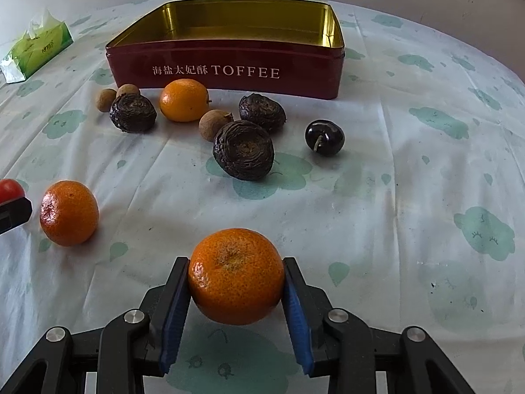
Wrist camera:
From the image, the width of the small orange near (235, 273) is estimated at 0.037 metres.
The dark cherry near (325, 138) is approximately 0.027 metres in width.
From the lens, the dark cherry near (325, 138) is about 0.171 metres away.
